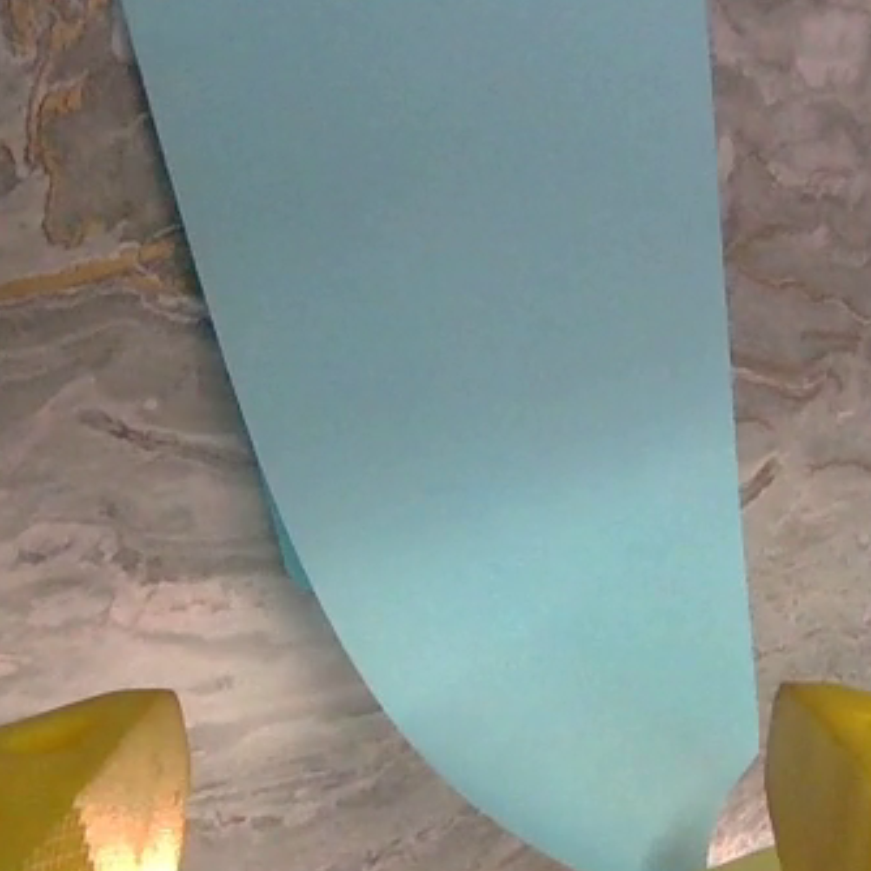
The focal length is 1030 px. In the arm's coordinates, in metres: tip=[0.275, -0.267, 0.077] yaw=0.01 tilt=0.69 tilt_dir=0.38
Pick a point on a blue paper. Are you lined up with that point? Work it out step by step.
Blue paper: pixel (421, 24)
Where the gripper would land if lowered straight down: (198, 536)
Offset right in the picture ≈ 0.037 m
Offset up in the picture ≈ 0.069 m
Picture right, in the arm's axes = (cos(yaw), sin(yaw)) = (cos(0.01), sin(0.01)) = (1.000, 0.010)
Picture up, in the arm's axes = (-sin(yaw), cos(yaw)) = (-0.010, 1.000)
Move = offset right × picture right + offset up × picture up = 0.037 × (1.000, 0.010) + 0.069 × (-0.010, 1.000) = (0.036, 0.069) m
Goal = tip + move = (0.275, -0.267) + (0.036, 0.069) = (0.311, -0.198) m
Distance to move = √(0.036² + 0.069²) = 0.078 m
Lined up (within 0.02 m)? 0.078 ≥ 0.02, so no
